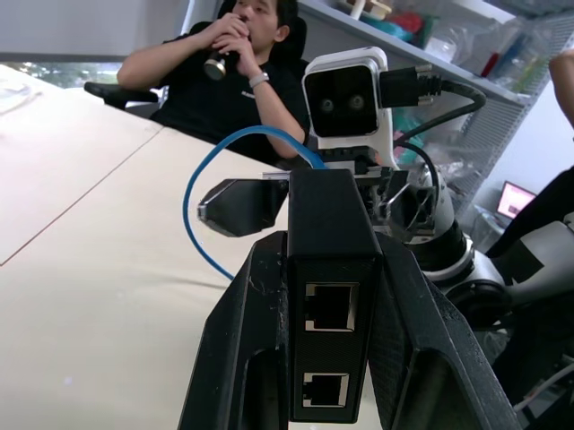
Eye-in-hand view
Is the spot at pixel x=285, y=116 more distant from the camera than 86 in?
Nope
delta depth the spot at pixel x=318, y=367 vs the spot at pixel x=266, y=321?
Roughly 0.8 in
How far back from the lens is the spot at pixel x=300, y=313?
Roughly 3.0 in
How far apart, point to point, are the spot at pixel x=318, y=367 and the spot at pixel x=300, y=313?
Roughly 0.6 in
From the camera, how far is the spot at pixel x=385, y=268?
Roughly 2.8 in
